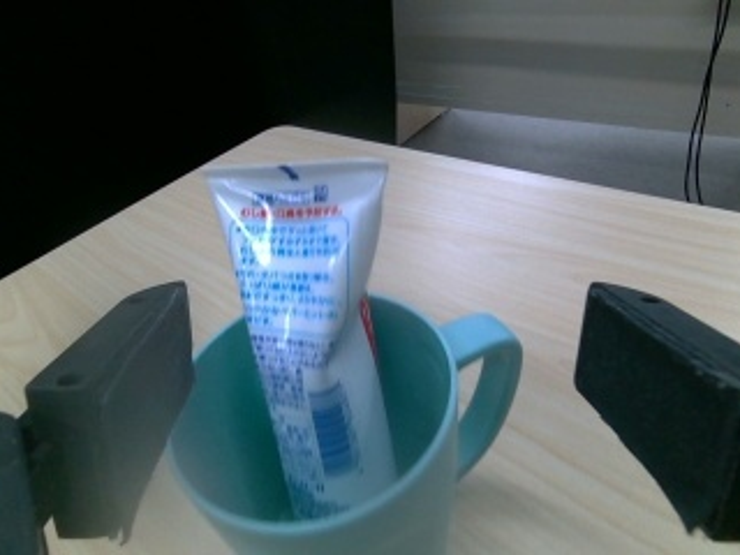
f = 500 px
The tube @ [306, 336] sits 14.0 centimeters from the camera.
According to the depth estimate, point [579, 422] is 23.9 centimeters from the camera.
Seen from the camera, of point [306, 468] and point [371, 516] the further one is point [306, 468].
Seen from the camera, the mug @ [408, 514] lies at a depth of 12.7 centimeters.
